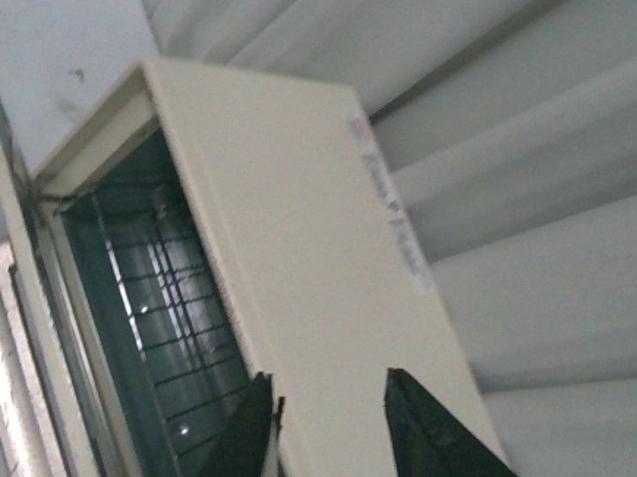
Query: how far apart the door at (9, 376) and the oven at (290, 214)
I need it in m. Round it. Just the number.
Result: 0.17
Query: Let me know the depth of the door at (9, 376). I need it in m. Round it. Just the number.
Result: 0.24
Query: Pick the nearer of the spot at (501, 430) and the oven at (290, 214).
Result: oven at (290, 214)
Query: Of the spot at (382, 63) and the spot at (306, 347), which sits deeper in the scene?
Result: spot at (382, 63)
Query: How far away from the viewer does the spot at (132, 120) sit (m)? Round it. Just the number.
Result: 0.31
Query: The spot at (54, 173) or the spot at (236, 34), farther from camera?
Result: spot at (236, 34)
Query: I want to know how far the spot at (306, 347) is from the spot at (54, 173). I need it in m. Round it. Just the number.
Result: 0.20
